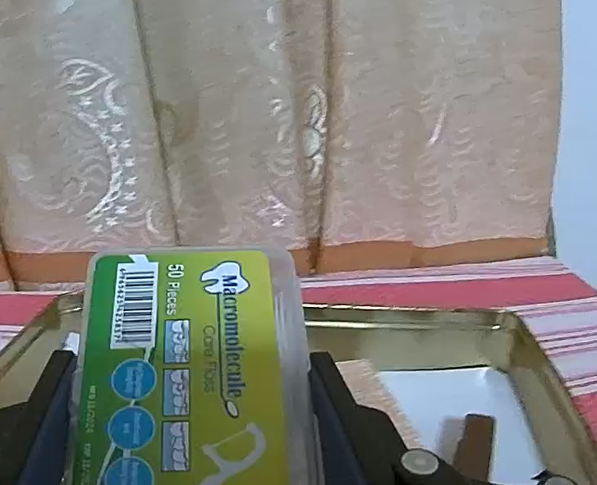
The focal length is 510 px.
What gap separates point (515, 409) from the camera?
0.866 ft

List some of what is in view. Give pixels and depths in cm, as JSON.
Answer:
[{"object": "tin tray", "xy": [543, 365], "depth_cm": 24.4}, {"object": "floss pick box", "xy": [190, 405], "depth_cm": 9.7}]

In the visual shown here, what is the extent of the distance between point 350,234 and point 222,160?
0.126 metres

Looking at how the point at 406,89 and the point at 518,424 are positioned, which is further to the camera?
the point at 406,89

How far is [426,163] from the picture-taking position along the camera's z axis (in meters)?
0.426

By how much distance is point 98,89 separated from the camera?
34.6 cm

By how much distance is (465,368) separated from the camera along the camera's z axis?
0.301 m

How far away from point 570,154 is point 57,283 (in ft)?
1.883

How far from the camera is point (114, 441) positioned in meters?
0.090

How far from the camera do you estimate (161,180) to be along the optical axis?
1.282 feet

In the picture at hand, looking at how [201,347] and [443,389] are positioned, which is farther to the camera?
[443,389]

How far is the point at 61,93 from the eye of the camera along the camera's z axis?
1.121 ft

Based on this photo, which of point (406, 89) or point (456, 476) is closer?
point (456, 476)

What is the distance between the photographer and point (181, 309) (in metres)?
0.110

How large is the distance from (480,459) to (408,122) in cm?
27.7

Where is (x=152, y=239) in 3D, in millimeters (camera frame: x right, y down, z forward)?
(-121, -3, 408)

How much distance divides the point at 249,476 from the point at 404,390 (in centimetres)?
21.6

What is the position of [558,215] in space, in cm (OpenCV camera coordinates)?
(32.2, -3.0, 56.0)
